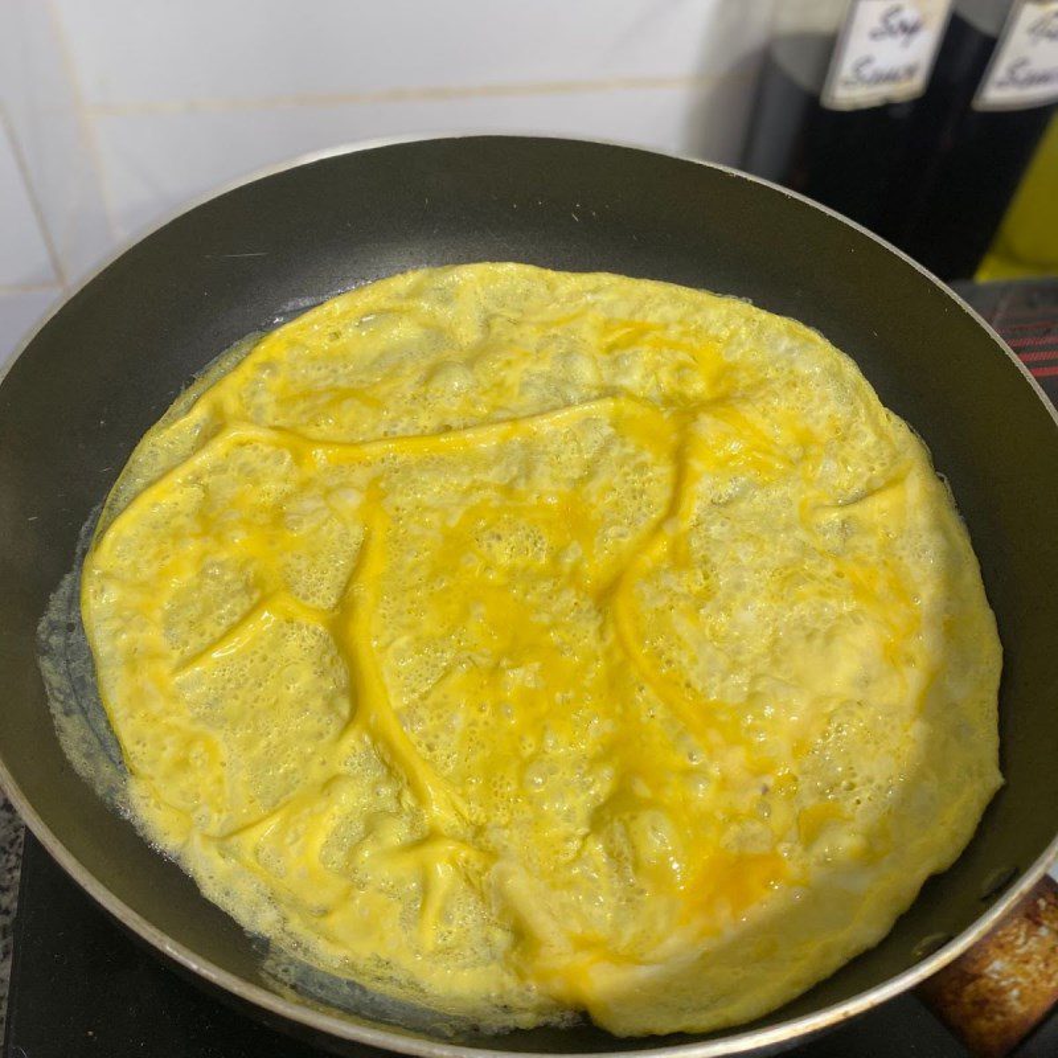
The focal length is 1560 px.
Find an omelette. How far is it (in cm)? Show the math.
Location: (544, 647)
Edge pixels: (87, 561), (993, 733)
Apparent size = sqrt((993 - 87)**2 + (733 - 561)**2) = 922 px
True size ~ 21.5 cm
Depth = focal length * true size / apparent size = 1560 * 21.5 / 922 = 36.4 cm
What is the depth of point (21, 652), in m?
0.36
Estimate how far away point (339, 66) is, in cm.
42.3
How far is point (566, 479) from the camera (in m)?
0.39
